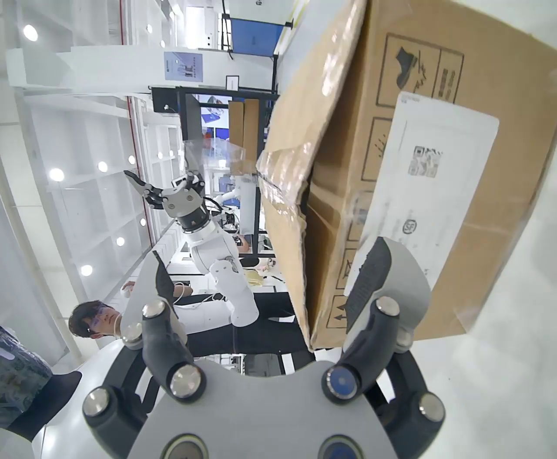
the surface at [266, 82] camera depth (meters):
3.88
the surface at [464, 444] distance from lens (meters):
0.20
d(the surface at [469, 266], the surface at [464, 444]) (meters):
0.20
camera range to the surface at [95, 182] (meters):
4.29
